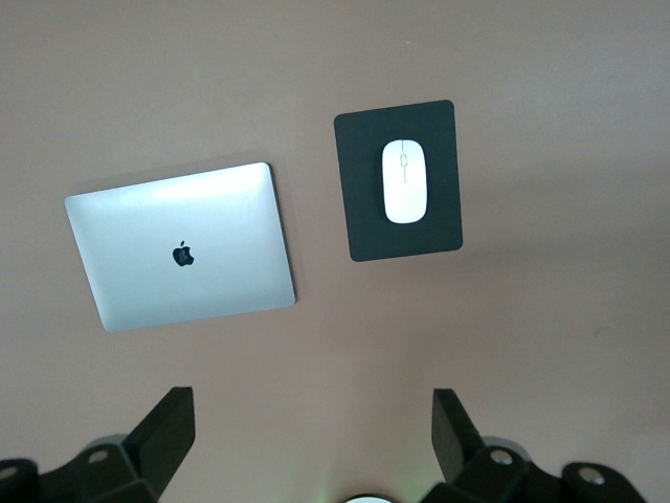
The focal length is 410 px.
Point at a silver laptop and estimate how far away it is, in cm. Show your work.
Location: (182, 248)
Opposite edges: (85, 267), (281, 232)
Apparent size = √((281 − 85)² + (267 − 232)²) = 199 px
Physical size ≈ 30.5 cm
Distance = focal length × physical size ÷ apparent size = 410 × 30.5 ÷ 199 = 62.8 cm
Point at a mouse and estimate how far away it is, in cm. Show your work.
Location: (403, 159)
Opposite edges: (404, 139), (404, 223)
Apparent size = 223 − 139 = 84 px
Physical size ≈ 11.3 cm
Distance = focal length × physical size ÷ apparent size = 410 × 11.3 ÷ 84 = 55.2 cm
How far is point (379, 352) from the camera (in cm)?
63.1
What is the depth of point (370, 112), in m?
0.551
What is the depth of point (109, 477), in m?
0.102
